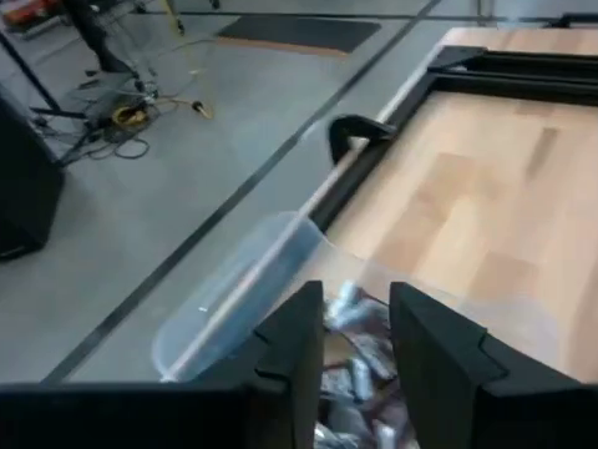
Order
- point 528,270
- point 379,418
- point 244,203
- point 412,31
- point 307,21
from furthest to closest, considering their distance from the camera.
point 307,21 > point 412,31 > point 244,203 > point 528,270 > point 379,418

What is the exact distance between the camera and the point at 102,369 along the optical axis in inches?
56.98

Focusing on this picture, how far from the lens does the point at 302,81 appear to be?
8.659 ft

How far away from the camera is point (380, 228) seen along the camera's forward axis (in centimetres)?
37.2

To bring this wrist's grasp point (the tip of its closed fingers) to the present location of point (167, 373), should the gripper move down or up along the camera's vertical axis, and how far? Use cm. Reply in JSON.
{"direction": "down", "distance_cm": 6.6}

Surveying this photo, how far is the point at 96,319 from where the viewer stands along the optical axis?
5.335ft

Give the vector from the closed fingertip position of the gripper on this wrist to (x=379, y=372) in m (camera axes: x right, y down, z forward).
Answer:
(0.037, 0.077, 0.152)

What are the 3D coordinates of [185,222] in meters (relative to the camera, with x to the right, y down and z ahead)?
(-0.529, -0.008, 1.919)

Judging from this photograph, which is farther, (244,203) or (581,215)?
(244,203)

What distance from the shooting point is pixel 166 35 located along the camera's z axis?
395.1 cm

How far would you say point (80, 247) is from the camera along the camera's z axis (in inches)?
78.18

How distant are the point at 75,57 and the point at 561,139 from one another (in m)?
4.489

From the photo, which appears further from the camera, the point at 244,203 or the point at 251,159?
the point at 251,159

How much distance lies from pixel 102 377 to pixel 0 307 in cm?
75.9

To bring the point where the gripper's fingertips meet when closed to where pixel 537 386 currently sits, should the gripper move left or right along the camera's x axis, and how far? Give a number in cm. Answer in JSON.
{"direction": "right", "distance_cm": 1.8}

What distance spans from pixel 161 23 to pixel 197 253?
3.489 meters

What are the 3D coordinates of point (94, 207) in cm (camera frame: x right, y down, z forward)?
(-109.1, -9.0, 221.0)

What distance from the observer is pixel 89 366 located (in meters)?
1.478

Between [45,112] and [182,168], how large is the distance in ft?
5.039

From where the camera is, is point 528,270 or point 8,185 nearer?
point 528,270

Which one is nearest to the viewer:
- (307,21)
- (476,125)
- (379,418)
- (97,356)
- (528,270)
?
(379,418)

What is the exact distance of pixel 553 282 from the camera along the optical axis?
0.290 m

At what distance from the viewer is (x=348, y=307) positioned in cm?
29.5

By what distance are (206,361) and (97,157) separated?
2690 mm

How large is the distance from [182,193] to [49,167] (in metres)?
0.938

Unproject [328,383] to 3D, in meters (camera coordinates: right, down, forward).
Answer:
(0.020, 0.107, 0.269)

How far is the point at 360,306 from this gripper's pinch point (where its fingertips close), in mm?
190
